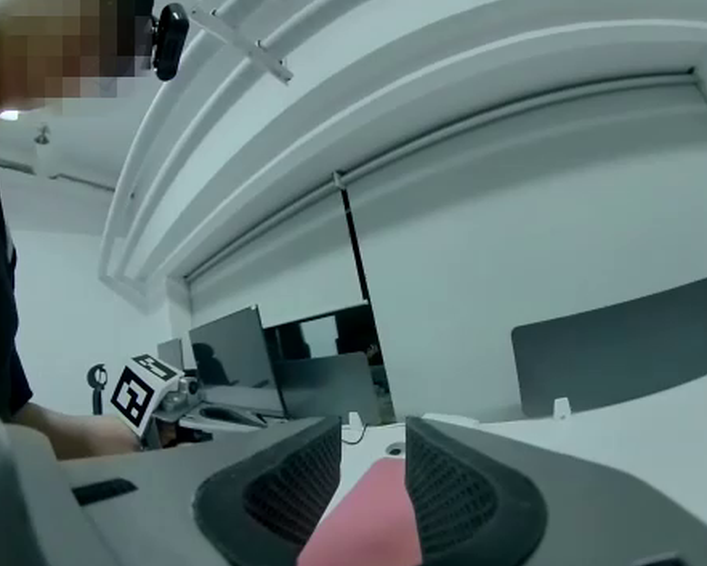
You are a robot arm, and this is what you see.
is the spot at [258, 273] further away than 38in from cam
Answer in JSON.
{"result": true}
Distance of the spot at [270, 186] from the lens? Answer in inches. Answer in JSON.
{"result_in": 43.8}
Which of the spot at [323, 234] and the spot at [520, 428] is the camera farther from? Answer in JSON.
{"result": "spot at [323, 234]"}
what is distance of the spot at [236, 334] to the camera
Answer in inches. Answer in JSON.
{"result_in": 31.8}
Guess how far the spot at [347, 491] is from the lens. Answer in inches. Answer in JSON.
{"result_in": 16.2}
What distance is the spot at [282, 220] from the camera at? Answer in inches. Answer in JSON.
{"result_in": 53.0}
